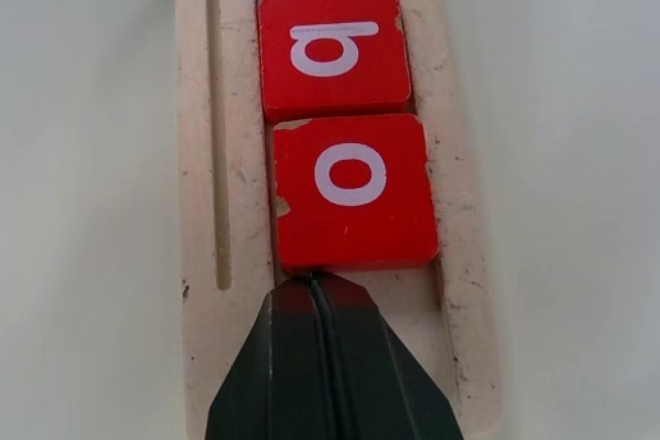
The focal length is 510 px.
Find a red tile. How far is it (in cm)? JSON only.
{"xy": [333, 44], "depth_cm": 10.2}
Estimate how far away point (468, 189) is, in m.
0.10
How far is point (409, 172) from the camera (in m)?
0.10
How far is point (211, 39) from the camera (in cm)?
11.1
